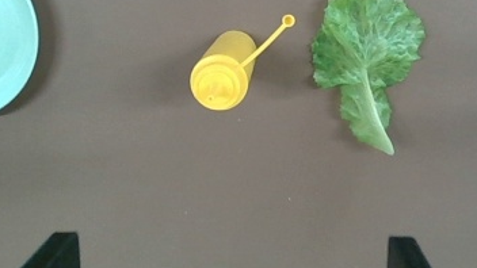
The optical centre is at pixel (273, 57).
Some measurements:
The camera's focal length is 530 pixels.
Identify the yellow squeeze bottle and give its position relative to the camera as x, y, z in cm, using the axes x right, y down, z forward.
(-4.0, 1.2, 41.9)

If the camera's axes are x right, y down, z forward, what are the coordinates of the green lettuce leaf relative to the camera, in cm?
(10.1, -2.3, 54.6)

